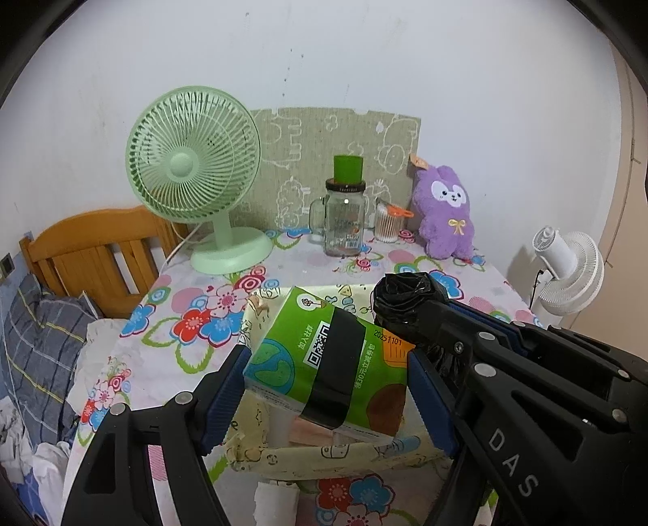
Query: The surface at (293, 236) closer than 50 inches to the lens? Write 1 for yes and 0 for no.
Result: 1
Query: How far is the surface at (250, 491) from me, looking through this camera? Answer in inches.
Result: The camera is 6.2 inches from the surface at (250, 491).
Query: The surface at (448, 418) is less than 4.8 inches from camera, true? Write 1 for yes and 0 for no.
Result: 1
Query: Between the surface at (204, 203) and the surface at (293, 236), how far is it? Answer in inches.
Result: Close to 10.0 inches.
